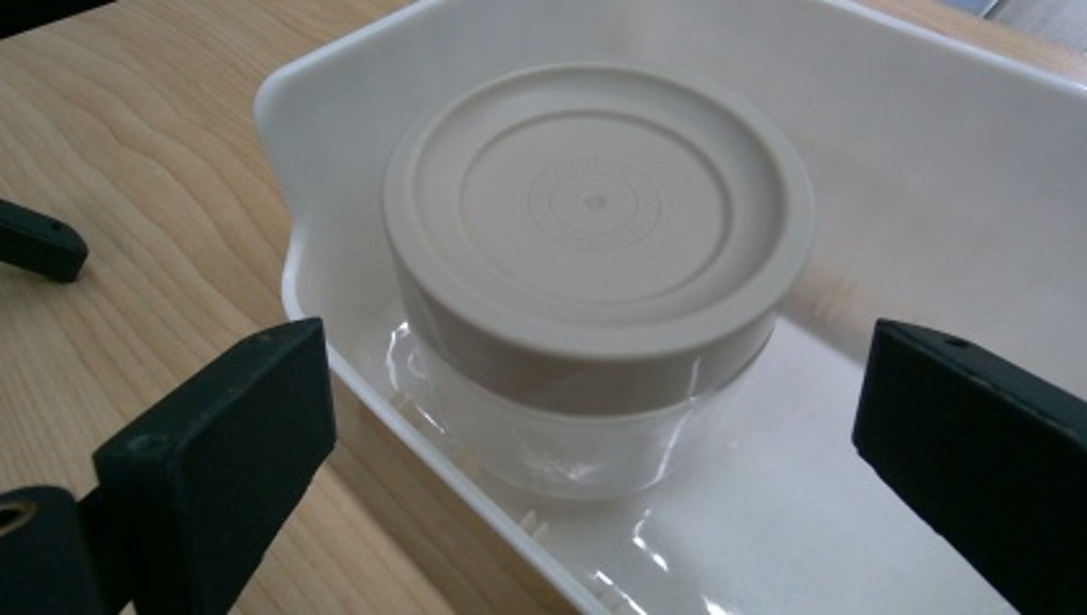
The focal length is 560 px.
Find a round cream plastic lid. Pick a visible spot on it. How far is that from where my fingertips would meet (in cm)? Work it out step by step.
Where the fingertips would meet: at (586, 350), depth ~ 11.2 cm
Round cream plastic lid: at (598, 193), depth ~ 10.6 cm
Ahead = object depth - fingertip depth = 10.6 - 11.2 = -0.6 cm
Right of the fingertips ~ 0.2 cm
Down from the fingertips ~ -3.0 cm
Distance = sqrt(ahead**2 + right**2 + down**2) = sqrt((-0.6)**2 + 0.2**2 + (-3.0)**2) = 3.1 cm
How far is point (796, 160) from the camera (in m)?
0.102
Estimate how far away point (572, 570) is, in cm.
14.5
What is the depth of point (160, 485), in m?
0.055
